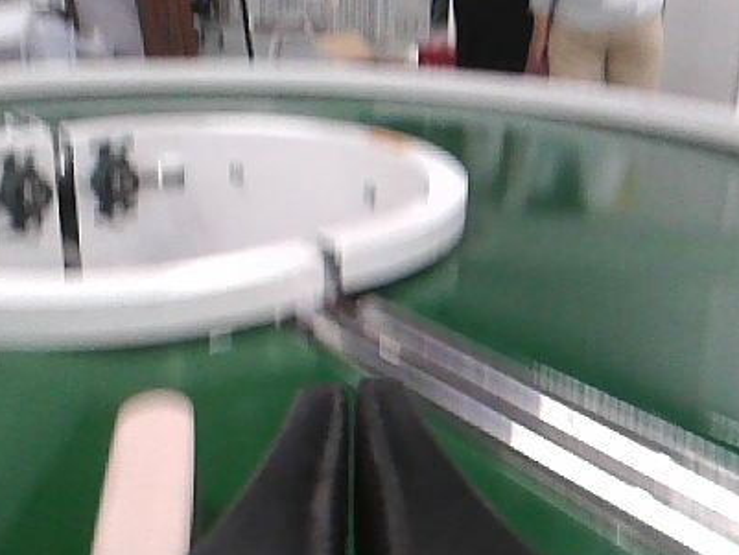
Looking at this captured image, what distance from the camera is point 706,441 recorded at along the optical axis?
0.55 meters

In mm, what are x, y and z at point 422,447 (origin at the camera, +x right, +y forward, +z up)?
(6, 97, -18)

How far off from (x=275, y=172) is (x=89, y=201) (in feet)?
0.76

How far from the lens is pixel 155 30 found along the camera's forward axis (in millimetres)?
2008

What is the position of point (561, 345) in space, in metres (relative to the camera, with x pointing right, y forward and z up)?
(0.139, 0.670, -0.049)

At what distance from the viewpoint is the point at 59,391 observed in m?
0.58

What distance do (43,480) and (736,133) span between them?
1073 millimetres

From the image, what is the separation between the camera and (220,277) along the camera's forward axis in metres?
0.66

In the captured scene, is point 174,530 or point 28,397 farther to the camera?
point 28,397

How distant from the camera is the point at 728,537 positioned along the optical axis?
1.516 feet

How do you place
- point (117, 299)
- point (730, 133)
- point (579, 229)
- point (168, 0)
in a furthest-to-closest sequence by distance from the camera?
point (168, 0) → point (730, 133) → point (579, 229) → point (117, 299)

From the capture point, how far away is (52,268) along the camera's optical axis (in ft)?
3.60

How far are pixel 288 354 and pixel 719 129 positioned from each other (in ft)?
2.91

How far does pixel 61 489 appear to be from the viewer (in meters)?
0.48

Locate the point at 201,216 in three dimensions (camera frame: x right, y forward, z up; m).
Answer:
(-0.214, 1.162, 0.078)

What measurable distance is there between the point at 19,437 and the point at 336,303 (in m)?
0.27

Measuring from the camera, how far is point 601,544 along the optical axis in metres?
0.45

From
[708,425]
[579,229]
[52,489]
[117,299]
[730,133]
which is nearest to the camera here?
[52,489]

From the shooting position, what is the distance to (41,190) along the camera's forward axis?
104.0 centimetres

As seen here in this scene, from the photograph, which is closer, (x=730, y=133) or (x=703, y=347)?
(x=703, y=347)

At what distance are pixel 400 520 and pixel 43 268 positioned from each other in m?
1.08

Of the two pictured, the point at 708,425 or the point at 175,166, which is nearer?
the point at 708,425

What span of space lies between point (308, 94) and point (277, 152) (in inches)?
20.05
